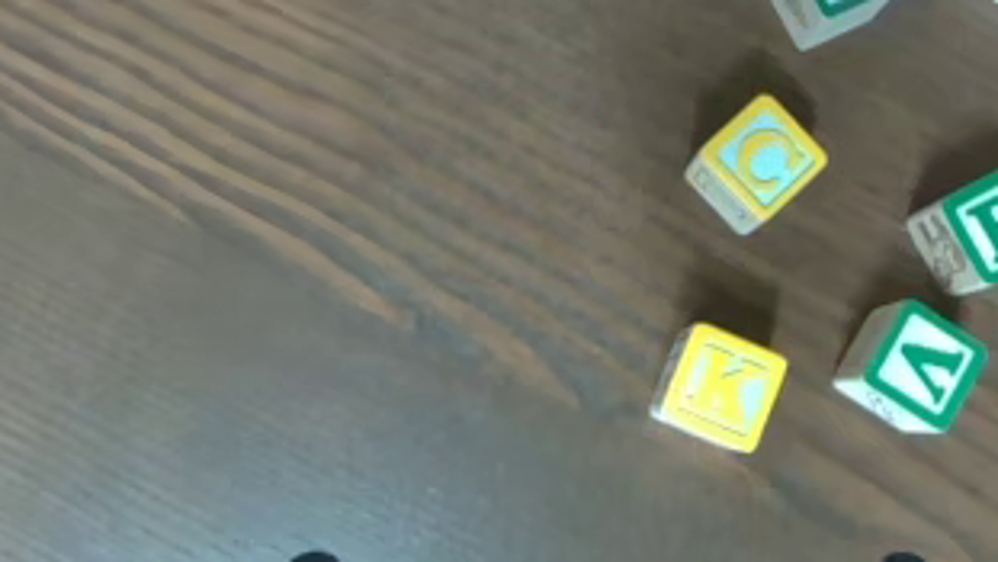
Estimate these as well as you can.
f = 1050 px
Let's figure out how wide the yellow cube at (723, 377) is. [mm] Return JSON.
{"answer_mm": 33}
